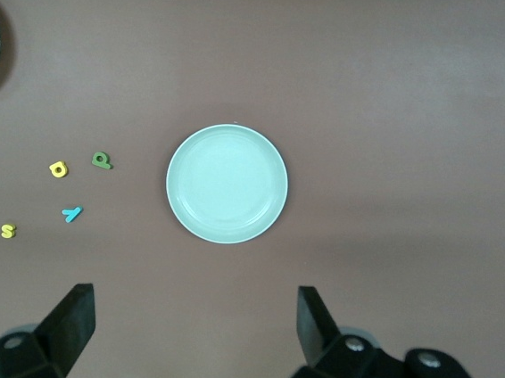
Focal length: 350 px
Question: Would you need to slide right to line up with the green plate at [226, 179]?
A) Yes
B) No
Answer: A)

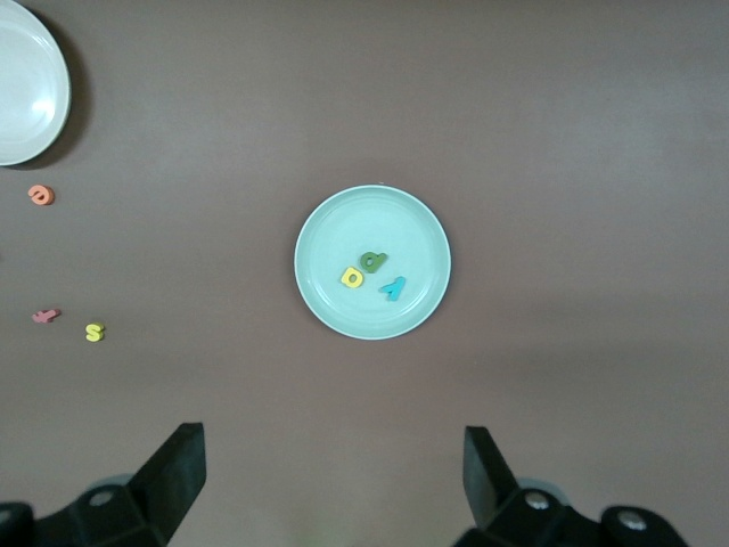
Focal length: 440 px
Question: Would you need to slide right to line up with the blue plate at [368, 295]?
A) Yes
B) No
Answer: A)

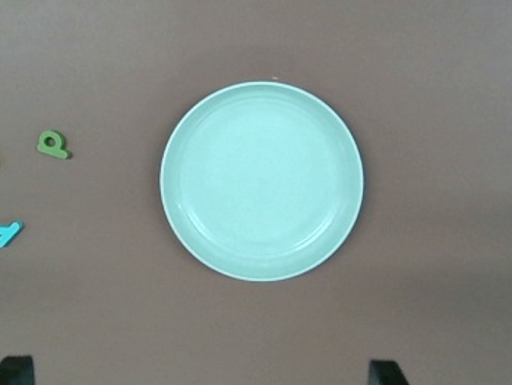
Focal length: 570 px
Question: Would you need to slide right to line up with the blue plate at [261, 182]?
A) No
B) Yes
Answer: B)

